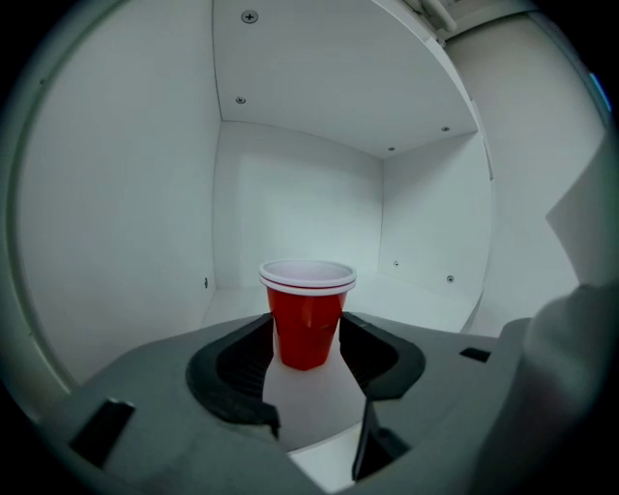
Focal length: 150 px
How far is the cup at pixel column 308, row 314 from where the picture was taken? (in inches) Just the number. 3.2
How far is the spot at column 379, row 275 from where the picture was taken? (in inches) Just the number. 14.0
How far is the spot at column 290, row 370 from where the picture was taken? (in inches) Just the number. 4.0
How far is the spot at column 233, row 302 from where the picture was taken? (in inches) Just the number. 7.9
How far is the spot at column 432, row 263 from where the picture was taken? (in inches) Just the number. 9.6
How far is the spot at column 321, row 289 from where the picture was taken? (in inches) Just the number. 3.1
